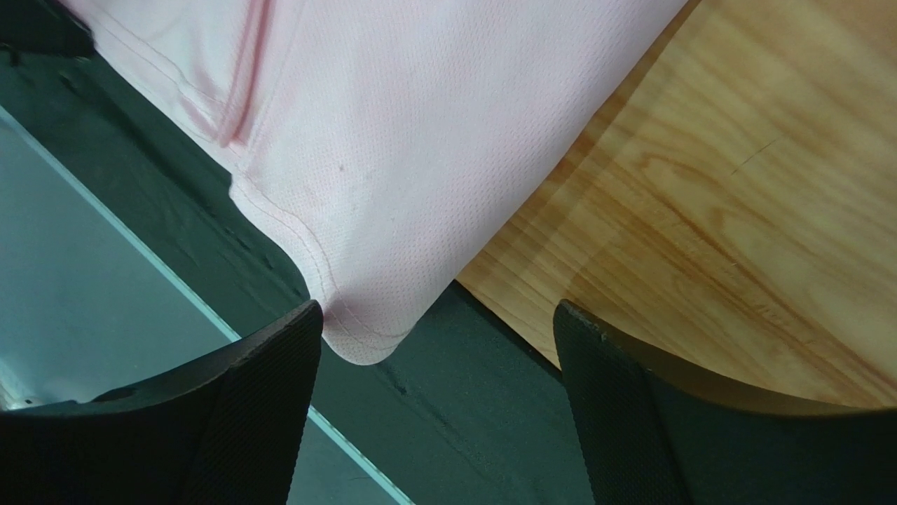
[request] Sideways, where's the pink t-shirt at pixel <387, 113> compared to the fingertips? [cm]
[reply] 1.8 centimetres left
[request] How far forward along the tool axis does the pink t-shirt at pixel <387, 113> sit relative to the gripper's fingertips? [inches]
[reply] About 2.0 inches
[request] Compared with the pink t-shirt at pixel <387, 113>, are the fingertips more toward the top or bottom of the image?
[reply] Bottom
